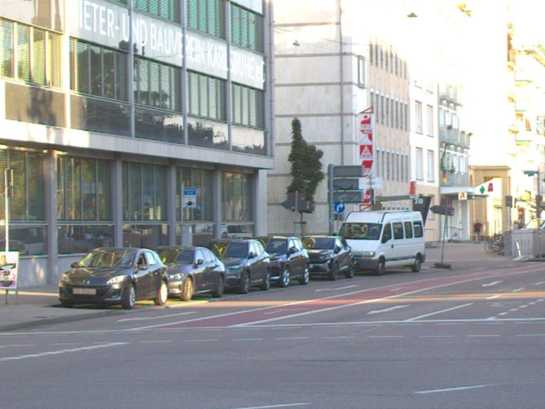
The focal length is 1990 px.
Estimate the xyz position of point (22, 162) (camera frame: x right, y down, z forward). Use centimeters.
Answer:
(-734, -122, 5870)

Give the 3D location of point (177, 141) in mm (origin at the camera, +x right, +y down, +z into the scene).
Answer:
(-3367, -2229, 71096)

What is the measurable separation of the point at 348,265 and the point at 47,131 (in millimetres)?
15646

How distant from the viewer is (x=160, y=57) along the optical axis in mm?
70183

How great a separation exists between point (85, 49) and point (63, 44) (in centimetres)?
153

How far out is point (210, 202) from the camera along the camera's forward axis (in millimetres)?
75160

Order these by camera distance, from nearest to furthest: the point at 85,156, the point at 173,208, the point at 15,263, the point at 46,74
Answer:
the point at 15,263 < the point at 46,74 < the point at 85,156 < the point at 173,208

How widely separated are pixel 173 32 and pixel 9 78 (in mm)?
16385

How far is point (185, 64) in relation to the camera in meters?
73.6

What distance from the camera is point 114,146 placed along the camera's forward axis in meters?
66.5

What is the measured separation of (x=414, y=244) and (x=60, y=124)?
71.8 ft

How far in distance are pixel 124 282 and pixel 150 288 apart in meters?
0.84

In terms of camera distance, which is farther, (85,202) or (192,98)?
(192,98)

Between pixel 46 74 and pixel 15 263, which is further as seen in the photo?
pixel 46 74

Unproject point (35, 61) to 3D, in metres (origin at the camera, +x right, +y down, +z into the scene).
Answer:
(-6.90, -4.14, 58.20)

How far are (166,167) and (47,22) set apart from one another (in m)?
17.1

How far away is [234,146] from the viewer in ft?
258

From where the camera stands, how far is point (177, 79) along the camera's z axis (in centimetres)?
7266

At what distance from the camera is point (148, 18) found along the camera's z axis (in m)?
68.5

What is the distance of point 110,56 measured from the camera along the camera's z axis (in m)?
64.9

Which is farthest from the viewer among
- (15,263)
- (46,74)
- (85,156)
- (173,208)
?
(173,208)

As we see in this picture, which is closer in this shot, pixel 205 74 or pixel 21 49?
pixel 21 49

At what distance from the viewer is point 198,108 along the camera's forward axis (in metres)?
75.1
